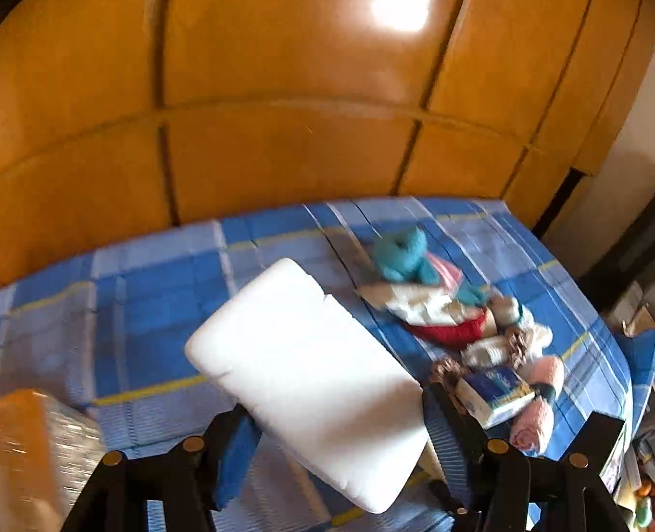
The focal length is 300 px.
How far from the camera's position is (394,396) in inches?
4.08

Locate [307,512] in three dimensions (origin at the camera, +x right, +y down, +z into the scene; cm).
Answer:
(-1.9, 18.7, 16.9)

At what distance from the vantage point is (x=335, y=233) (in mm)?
412

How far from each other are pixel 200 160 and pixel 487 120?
52.7cm

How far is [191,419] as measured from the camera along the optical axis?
0.680 ft

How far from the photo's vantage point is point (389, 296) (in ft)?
0.926

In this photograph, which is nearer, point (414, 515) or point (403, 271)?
point (414, 515)

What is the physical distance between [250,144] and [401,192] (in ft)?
1.004

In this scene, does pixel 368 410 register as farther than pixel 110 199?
No

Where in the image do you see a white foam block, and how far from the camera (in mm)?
(309,371), 100 mm

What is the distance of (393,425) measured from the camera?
0.098 metres

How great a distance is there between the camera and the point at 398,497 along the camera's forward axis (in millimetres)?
184

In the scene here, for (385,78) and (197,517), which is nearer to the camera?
(197,517)

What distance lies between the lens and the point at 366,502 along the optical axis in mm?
84

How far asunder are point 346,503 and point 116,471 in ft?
0.652

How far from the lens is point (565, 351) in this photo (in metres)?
0.333

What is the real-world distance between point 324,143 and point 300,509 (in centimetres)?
43.8

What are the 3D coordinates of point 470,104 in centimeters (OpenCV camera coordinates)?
(25.3, -31.0, 44.2)

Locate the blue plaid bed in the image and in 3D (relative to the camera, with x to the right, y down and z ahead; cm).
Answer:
(145, 308), at (-19.8, 3.9, 27.4)
